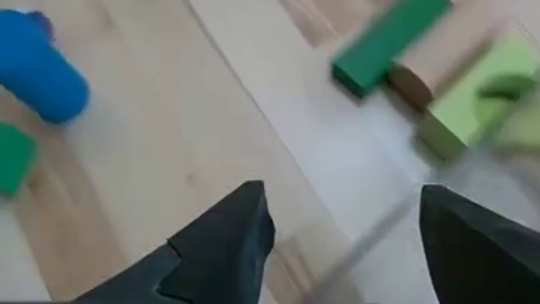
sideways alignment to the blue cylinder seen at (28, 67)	13.0 centimeters to the left
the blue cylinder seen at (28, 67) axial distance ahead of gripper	10.8 centimeters
